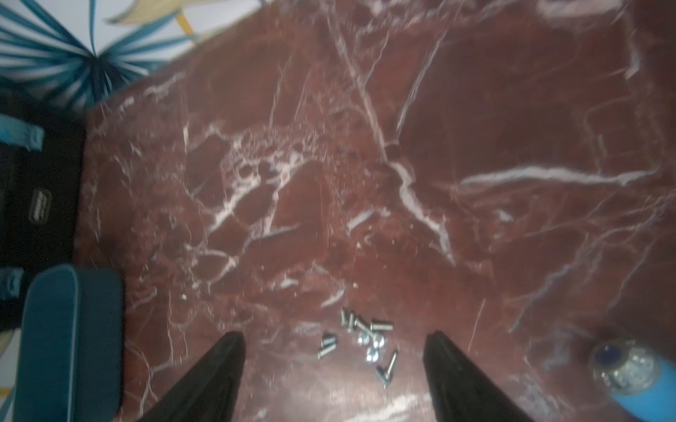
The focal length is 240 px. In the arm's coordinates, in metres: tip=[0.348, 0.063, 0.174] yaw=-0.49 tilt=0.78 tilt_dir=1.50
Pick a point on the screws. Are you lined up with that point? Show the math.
Screws: pixel (362, 342)
Spot straight below the gripper: (393, 299)
Error right in the image ≈ -0.033 m
Error up in the image ≈ -0.040 m
Image right, in the arm's axes = (cos(yaw), sin(yaw)) = (cos(-0.49), sin(-0.49)) = (0.882, -0.471)
Image up, in the arm's axes = (-sin(yaw), cos(yaw)) = (0.471, 0.882)
Move = error right * image right + error up * image up = -0.033 * (0.882, -0.471) + (-0.040) * (0.471, 0.882) = (-0.048, -0.020) m
Target = tip + move = (0.348, 0.063) + (-0.048, -0.020) = (0.300, 0.043) m
Distance to move = sqrt((-0.048)^2 + (-0.020)^2) = 0.052 m
Lined up (within 0.02 m)? 0.052 >= 0.02, so no
